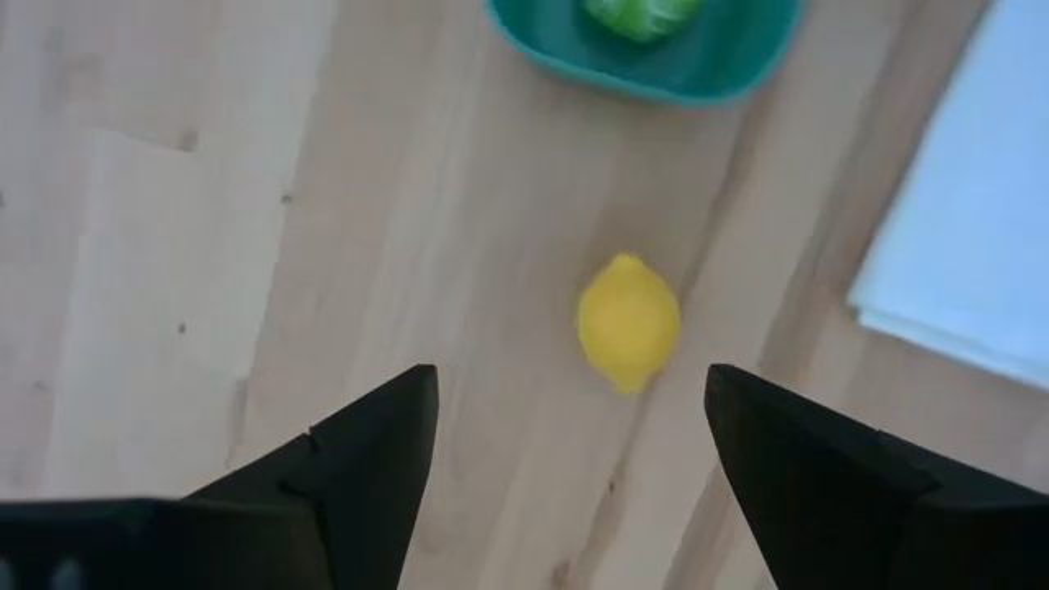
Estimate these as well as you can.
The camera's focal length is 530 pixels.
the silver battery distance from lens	silver battery not found
yellow lemon pixel	628,322
